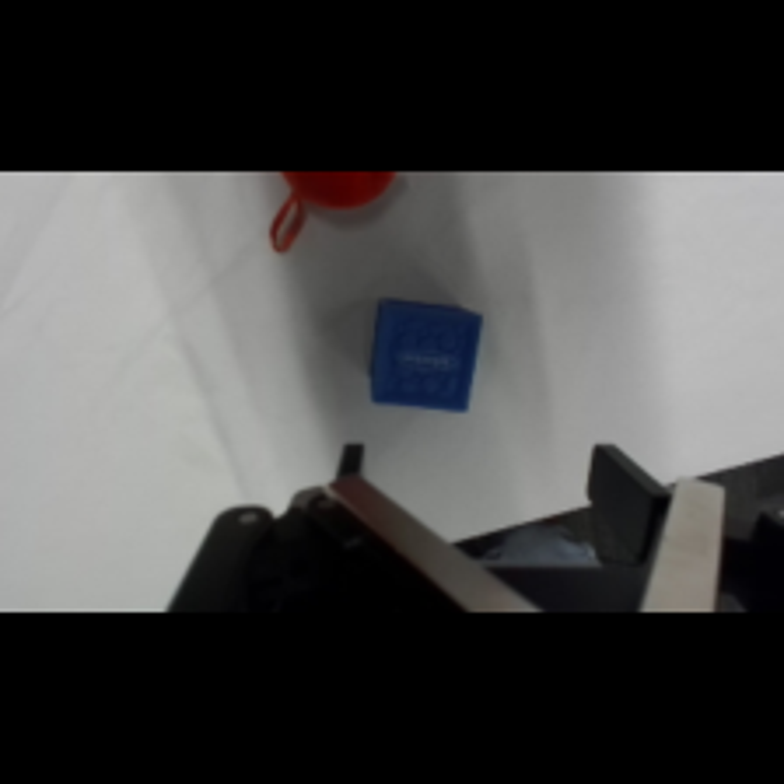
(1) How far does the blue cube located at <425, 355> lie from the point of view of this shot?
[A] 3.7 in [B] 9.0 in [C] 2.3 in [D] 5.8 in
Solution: [B] 9.0 in
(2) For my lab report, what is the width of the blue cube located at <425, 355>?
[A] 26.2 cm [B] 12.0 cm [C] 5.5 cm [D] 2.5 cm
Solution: [C] 5.5 cm
